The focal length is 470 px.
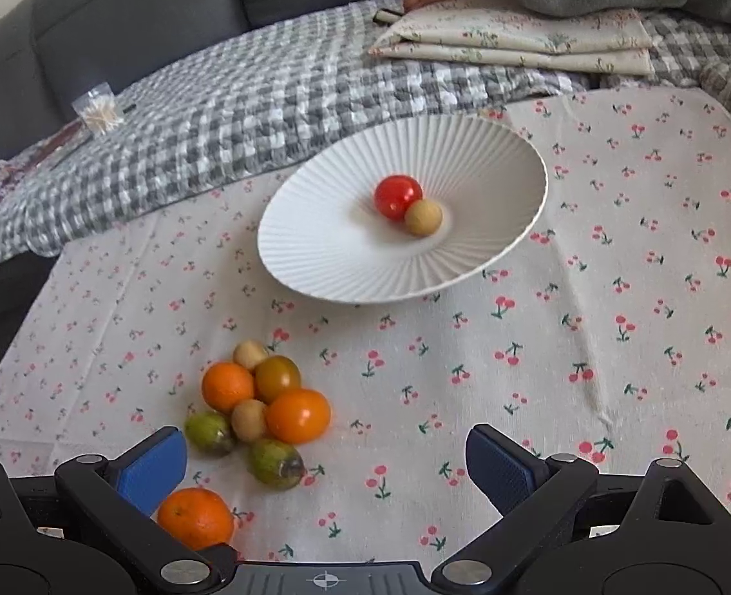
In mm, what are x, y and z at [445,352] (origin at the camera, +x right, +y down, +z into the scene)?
(48, 32, 284)

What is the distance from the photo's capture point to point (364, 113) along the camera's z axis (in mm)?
469

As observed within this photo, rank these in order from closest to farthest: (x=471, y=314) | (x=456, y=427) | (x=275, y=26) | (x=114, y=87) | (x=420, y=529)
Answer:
(x=420, y=529) < (x=456, y=427) < (x=471, y=314) < (x=275, y=26) < (x=114, y=87)

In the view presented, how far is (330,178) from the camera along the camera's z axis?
1.332 feet

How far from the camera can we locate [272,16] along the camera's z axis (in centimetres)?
85.6

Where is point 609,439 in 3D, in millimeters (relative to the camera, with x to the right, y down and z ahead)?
(125, 70, 214)

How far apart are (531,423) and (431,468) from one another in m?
0.057

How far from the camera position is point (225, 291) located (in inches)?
15.52

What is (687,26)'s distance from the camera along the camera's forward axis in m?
0.386

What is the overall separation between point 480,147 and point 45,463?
45.0 cm

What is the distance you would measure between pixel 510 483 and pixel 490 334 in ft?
0.626

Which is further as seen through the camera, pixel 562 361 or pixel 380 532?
pixel 562 361

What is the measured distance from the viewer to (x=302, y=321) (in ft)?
1.124

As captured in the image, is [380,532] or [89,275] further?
[89,275]

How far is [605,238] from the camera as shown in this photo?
304 millimetres

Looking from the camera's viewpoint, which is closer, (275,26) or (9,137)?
(275,26)

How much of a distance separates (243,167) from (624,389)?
43.3 cm

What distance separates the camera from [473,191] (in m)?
0.356

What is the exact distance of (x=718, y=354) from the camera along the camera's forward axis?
21.6 cm

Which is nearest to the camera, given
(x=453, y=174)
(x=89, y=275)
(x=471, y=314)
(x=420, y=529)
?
(x=420, y=529)

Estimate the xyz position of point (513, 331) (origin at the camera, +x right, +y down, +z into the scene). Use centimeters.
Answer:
(9.0, 2.0, 28.1)

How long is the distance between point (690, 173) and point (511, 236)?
6.90 inches

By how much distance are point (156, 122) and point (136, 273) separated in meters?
0.247
